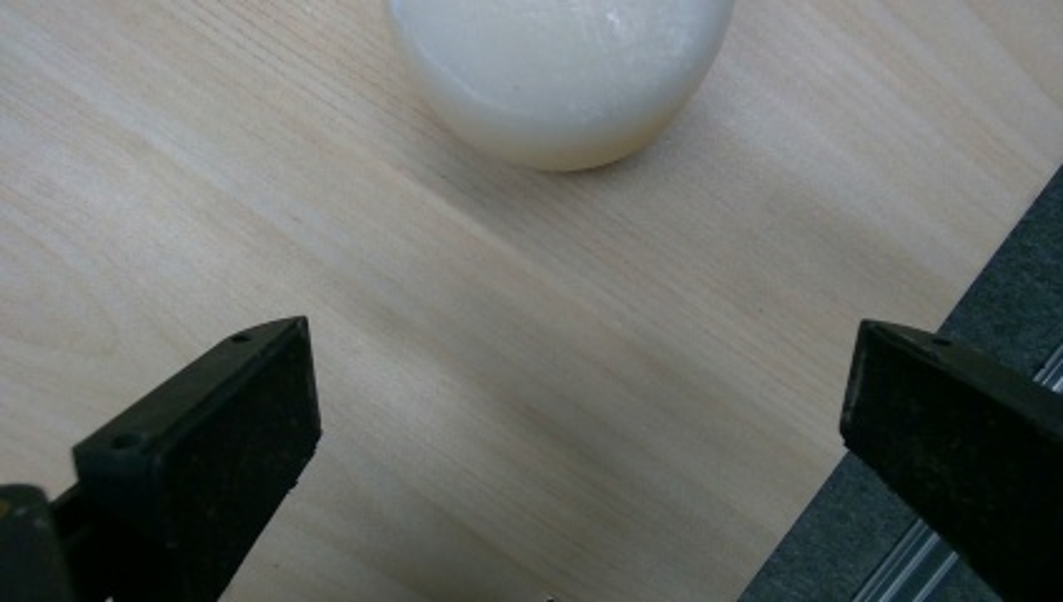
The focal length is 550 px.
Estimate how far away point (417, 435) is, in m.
0.143
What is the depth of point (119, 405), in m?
0.142
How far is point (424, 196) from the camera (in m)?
0.136
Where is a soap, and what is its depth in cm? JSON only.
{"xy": [555, 81], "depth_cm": 9.4}
